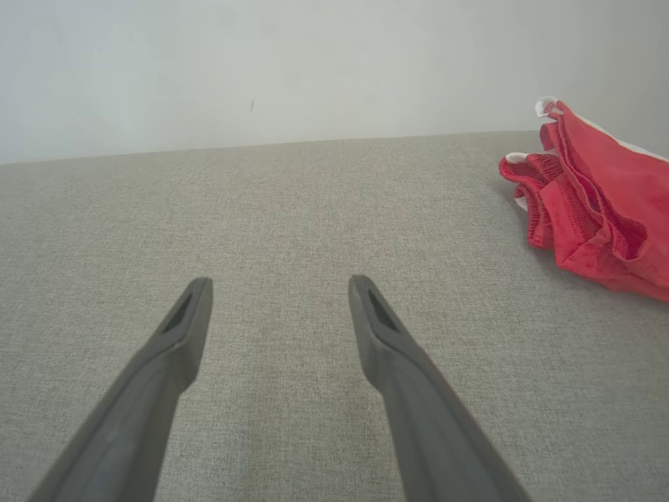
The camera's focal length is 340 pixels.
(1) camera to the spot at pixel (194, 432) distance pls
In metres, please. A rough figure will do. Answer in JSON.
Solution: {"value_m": 0.16}
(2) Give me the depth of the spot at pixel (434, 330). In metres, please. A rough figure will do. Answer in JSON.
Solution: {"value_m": 0.21}
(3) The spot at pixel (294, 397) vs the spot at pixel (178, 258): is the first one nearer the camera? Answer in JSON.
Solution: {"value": true}
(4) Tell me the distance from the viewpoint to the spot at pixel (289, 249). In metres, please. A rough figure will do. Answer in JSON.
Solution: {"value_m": 0.26}
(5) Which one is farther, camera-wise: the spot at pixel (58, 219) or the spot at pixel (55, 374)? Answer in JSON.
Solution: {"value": "spot at pixel (58, 219)"}
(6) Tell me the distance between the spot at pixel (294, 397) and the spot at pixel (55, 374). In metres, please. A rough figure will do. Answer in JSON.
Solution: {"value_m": 0.15}
